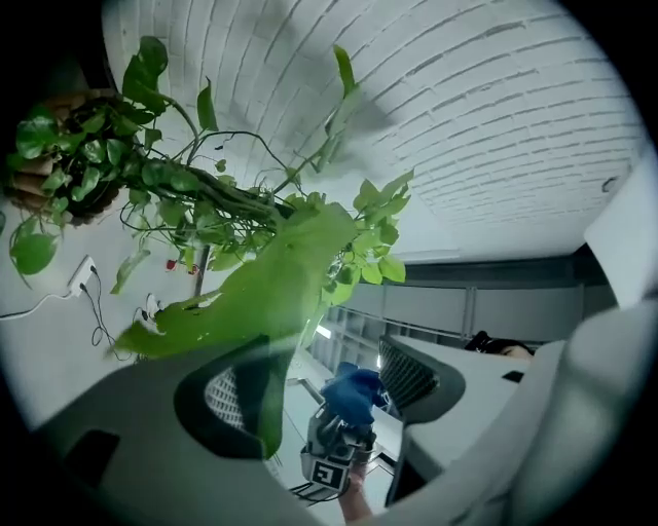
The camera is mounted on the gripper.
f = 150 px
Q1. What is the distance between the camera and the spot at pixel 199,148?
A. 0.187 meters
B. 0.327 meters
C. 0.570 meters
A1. C

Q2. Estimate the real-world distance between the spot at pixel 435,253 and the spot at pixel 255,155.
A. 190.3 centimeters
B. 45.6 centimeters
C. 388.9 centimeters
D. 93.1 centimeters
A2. A

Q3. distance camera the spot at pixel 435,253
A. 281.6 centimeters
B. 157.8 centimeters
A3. B

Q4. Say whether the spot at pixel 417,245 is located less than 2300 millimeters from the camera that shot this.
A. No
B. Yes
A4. B

